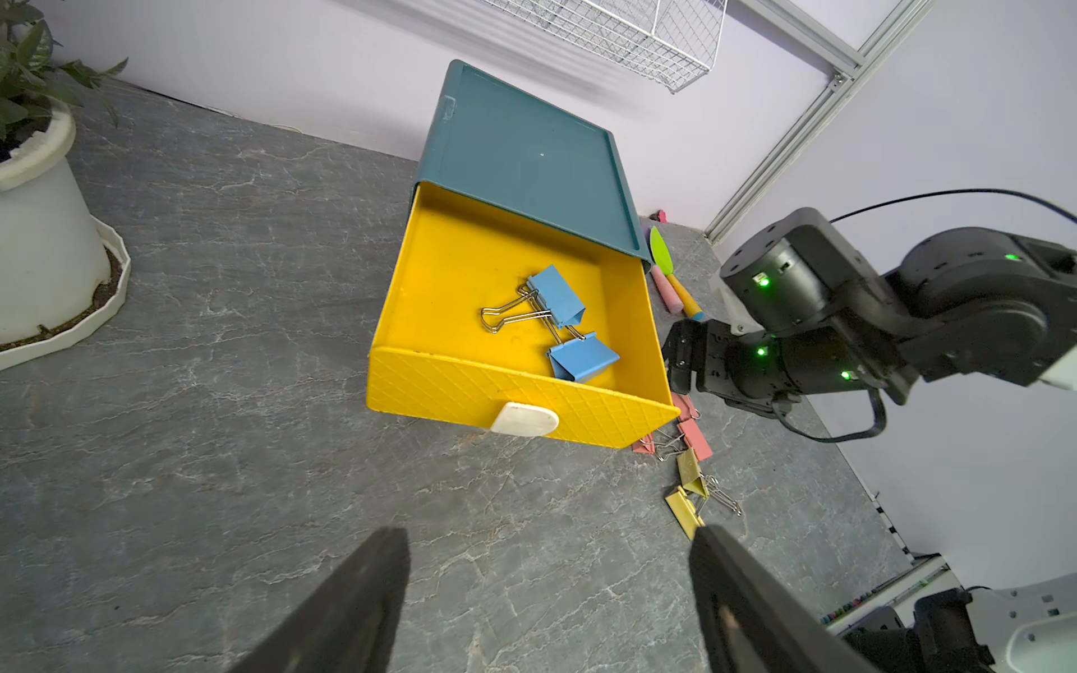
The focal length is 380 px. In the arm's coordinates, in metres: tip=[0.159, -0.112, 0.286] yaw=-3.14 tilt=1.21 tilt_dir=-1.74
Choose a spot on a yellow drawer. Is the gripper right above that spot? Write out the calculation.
Yellow drawer: pixel (446, 370)
Spot straight below the gripper: (393, 633)
Offset right in the image ~ -0.023 m, ignoring height (the point only appears right of the landing spot because of the viewpoint)
Offset up in the image ~ 0.087 m
Image right, in the arm's axes = (cos(yaw), sin(yaw)) = (cos(-3.14), sin(-3.14)) = (-1.000, -0.002)
Image up, in the arm's axes = (-sin(yaw), cos(yaw)) = (0.002, -1.000)
Move = offset right * image right + offset up * image up = -0.023 * (-1.000, -0.002) + 0.087 * (0.002, -1.000) = (0.023, -0.087) m
Goal = tip + move = (0.159, -0.112) + (0.023, -0.087) = (0.182, -0.199) m
Length of the move = sqrt(0.023**2 + (-0.087)**2) = 0.090 m
Lined up (within 0.02 m)? 0.090 >= 0.02, so no
